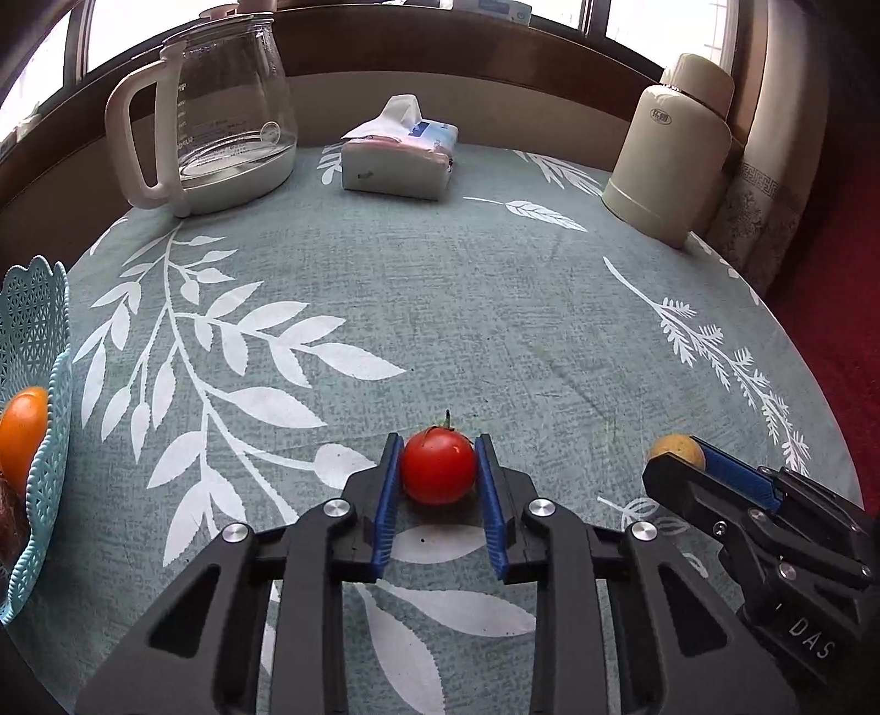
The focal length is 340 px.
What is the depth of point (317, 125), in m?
0.383
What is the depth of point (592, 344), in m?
0.182
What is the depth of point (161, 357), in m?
0.134
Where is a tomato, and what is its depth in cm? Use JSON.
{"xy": [438, 467], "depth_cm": 10.6}
